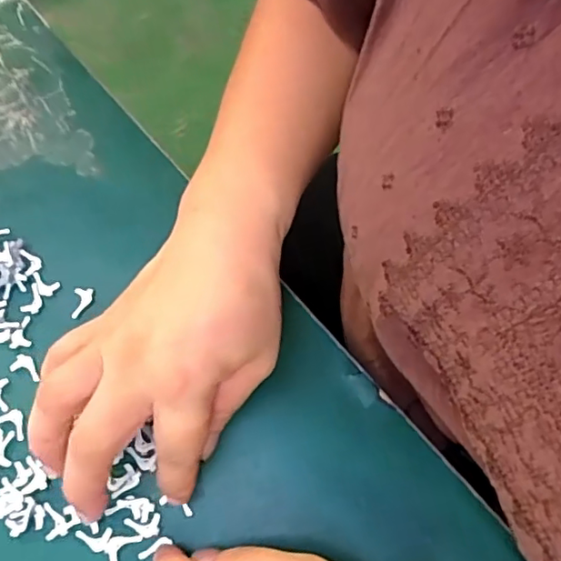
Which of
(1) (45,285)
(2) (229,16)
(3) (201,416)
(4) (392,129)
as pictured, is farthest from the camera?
(2) (229,16)

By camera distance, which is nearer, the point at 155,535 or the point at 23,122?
the point at 155,535

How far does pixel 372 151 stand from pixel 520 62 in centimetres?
6.7

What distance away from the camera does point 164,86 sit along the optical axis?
1.184 metres

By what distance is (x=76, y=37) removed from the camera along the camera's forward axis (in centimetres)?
123.9

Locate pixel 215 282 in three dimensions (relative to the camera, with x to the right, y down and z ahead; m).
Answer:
(-0.028, 0.001, 0.243)

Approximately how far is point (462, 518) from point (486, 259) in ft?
0.501

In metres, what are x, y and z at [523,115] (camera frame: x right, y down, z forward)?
(0.076, -0.052, 0.172)

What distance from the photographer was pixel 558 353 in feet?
0.580

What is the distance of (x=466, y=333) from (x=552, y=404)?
35 millimetres

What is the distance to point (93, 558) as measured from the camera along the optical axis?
26.9 centimetres

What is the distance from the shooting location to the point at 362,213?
235 millimetres

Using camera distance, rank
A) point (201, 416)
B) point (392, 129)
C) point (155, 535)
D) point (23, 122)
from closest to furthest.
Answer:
point (392, 129) < point (201, 416) < point (155, 535) < point (23, 122)

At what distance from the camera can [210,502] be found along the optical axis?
0.908 feet

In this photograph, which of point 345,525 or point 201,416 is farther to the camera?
point 345,525

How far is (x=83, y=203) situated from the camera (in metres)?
0.333

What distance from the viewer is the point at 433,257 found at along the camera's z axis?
0.662ft

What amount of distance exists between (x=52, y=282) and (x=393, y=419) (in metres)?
0.198

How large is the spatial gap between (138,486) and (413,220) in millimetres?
184

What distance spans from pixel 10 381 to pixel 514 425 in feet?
0.796

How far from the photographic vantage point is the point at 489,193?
0.182 meters

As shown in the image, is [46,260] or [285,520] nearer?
[285,520]

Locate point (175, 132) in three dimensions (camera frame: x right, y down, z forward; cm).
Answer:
(-21.7, -30.8, 116.5)
